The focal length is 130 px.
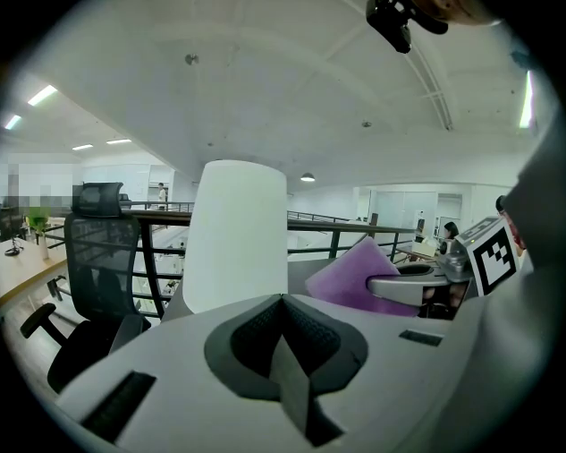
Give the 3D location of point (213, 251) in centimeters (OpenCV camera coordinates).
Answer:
(-7.0, 2.5, 12.7)

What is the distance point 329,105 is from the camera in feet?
7.54

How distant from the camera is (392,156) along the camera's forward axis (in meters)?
2.78

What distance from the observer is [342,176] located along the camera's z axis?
4508mm

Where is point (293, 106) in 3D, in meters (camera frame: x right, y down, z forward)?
(0.245, -2.755, 2.510)

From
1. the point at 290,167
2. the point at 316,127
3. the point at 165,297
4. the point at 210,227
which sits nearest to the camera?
the point at 210,227

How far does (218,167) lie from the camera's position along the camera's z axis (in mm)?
130

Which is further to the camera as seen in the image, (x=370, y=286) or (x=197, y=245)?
(x=370, y=286)

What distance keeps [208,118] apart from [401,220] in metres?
7.09

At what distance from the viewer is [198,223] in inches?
5.26

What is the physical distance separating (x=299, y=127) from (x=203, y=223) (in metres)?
4.19

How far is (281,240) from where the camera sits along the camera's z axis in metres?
0.16

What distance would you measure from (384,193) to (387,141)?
273.6cm

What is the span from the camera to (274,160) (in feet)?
17.54

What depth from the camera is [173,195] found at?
13.813ft

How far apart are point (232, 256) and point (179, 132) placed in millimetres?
4477

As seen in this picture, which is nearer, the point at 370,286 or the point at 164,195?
the point at 370,286

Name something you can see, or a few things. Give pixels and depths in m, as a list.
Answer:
- lamp (238, 234): 0.131 m
- cloth (352, 276): 0.175 m
